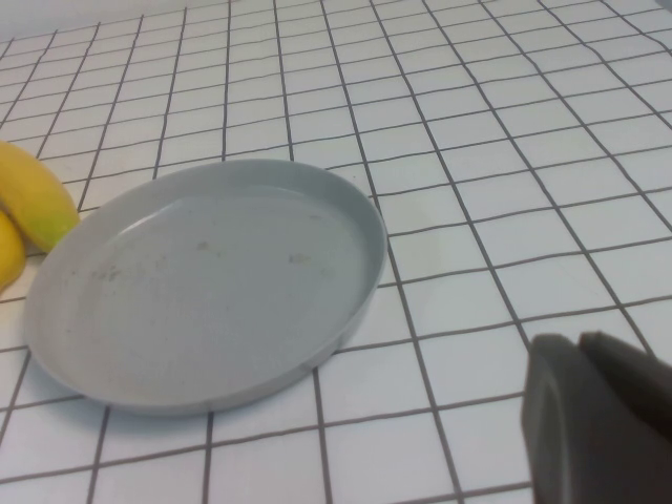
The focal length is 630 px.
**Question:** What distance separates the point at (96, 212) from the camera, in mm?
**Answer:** approx. 386 mm

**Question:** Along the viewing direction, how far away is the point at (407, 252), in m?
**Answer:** approx. 0.350 m

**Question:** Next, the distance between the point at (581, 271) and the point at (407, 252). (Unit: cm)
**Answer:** approx. 8.9 cm

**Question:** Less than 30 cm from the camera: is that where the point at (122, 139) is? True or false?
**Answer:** false

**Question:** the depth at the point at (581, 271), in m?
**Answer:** approx. 0.321 m

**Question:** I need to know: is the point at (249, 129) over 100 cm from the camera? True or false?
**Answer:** false

